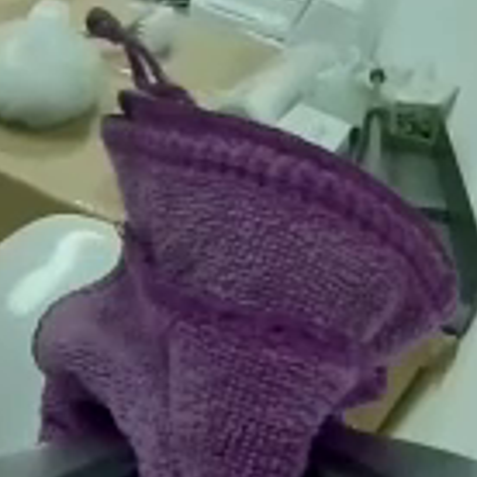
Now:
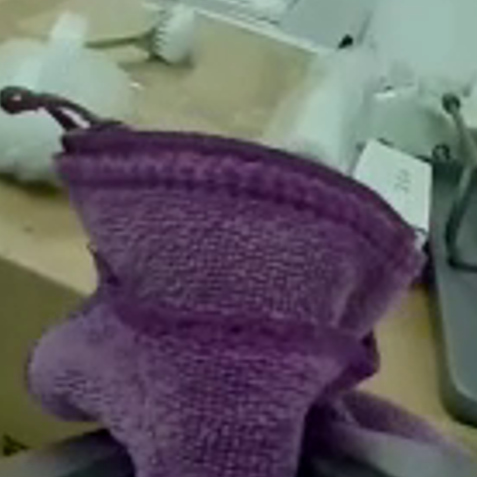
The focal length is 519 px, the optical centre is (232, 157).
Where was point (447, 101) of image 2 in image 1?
[373, 75]
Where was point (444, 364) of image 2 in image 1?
hidden
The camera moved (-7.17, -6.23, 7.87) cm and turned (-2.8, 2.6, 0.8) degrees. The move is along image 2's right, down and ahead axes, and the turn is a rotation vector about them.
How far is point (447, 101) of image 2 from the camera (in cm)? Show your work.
Match in image 1: (373, 75)
Lens distortion: too large to triangulate
Depth ≈ 45.5 cm
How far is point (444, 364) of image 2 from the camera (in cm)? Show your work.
Match in image 1: hidden, so can't triangulate
Depth ≈ 28.0 cm
